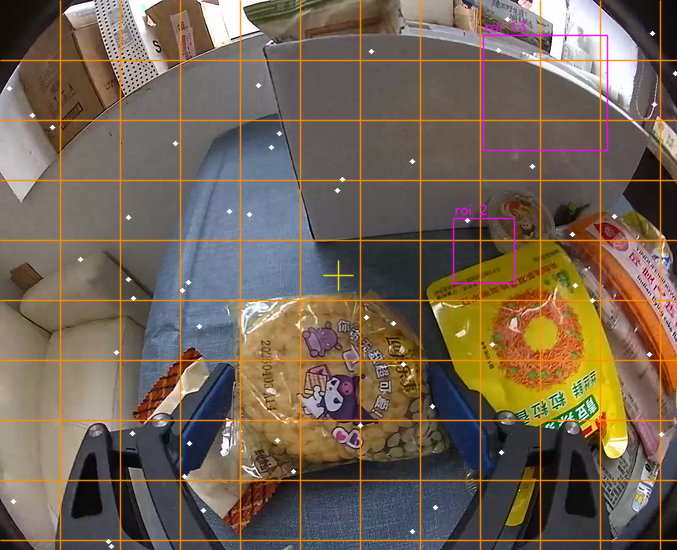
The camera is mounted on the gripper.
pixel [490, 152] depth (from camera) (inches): 4.0
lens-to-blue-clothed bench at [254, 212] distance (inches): 7.5
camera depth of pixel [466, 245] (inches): 6.0
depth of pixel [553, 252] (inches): 4.1
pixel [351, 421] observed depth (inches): 3.5
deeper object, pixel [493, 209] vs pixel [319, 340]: pixel [493, 209]
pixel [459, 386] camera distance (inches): 3.4
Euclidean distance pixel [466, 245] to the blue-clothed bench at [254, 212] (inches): 6.2
